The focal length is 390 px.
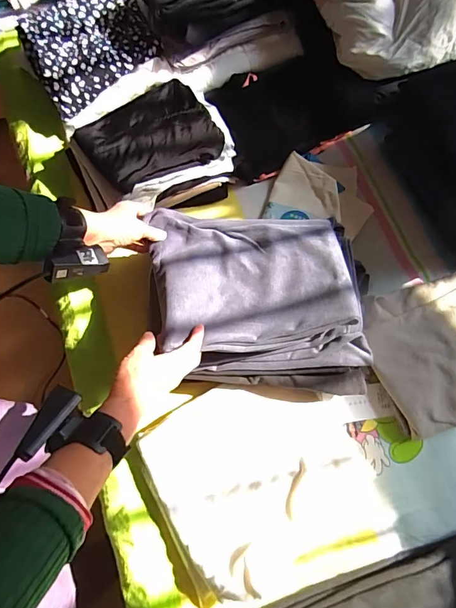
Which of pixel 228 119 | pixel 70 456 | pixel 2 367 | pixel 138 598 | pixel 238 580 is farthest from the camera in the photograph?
pixel 2 367

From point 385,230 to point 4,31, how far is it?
99.5cm

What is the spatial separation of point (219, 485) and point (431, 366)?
1.278 ft

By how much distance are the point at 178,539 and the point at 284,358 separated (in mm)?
310

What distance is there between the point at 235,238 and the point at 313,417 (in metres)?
0.317

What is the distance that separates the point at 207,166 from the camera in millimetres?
755

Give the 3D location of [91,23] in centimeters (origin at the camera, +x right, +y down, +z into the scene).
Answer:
(-29.4, -61.1, 84.0)

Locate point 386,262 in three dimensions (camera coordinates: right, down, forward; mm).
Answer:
(305, -80, 721)

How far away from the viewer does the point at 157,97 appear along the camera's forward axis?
0.783m

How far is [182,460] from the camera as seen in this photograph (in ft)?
2.085

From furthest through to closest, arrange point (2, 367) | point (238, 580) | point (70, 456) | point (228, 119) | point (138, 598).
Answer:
point (2, 367) → point (228, 119) → point (138, 598) → point (238, 580) → point (70, 456)

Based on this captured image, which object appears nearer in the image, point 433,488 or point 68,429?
point 68,429

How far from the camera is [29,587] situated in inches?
11.25

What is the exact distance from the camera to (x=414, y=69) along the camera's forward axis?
688 mm

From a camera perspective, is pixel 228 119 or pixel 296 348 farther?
pixel 228 119

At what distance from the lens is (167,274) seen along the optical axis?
604mm

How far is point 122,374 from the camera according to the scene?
44.5 cm

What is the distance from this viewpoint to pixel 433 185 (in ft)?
2.347

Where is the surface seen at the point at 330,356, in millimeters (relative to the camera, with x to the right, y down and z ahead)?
(157, 78, 582)

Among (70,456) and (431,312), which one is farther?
(431,312)

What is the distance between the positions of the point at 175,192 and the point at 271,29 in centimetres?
41.1

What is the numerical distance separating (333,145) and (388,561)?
2.520 ft

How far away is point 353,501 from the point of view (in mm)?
603
